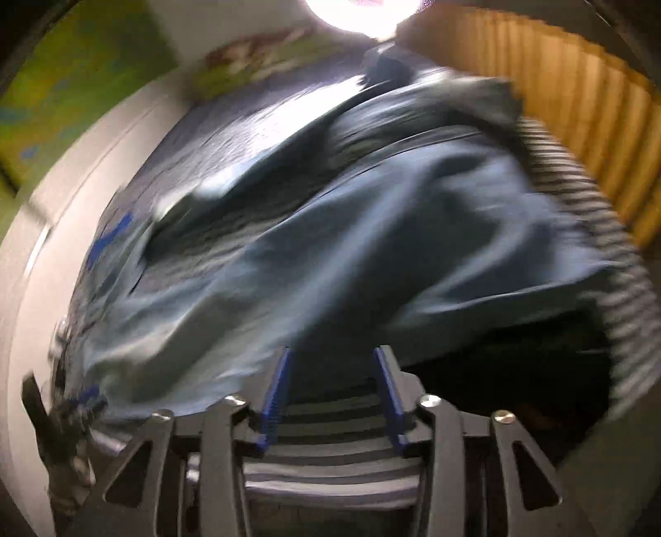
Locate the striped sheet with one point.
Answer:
(326, 450)
